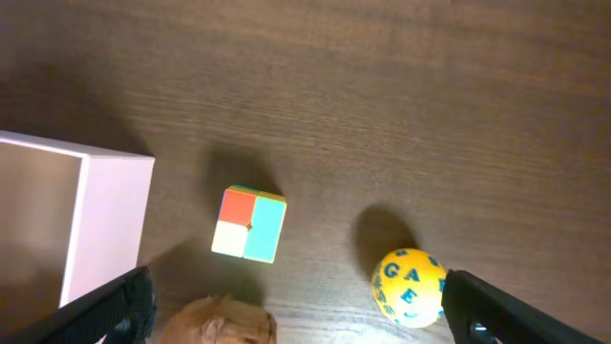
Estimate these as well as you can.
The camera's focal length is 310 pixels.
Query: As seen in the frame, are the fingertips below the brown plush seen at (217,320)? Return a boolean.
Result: False.
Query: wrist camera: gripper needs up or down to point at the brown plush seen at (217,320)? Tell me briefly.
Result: Should be down.
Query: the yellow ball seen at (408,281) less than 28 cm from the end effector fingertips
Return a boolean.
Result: True
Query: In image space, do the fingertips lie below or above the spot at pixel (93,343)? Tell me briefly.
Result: In the picture, the fingertips are above the spot at pixel (93,343).
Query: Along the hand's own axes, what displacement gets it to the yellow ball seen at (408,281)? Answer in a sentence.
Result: Shift 8.5 cm to the right, 11.5 cm down and 12.0 cm forward.
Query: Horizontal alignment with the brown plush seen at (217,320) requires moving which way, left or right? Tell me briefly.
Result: Left, that's it.
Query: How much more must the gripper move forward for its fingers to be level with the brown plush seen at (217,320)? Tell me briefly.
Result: Looks like 9.4 cm.
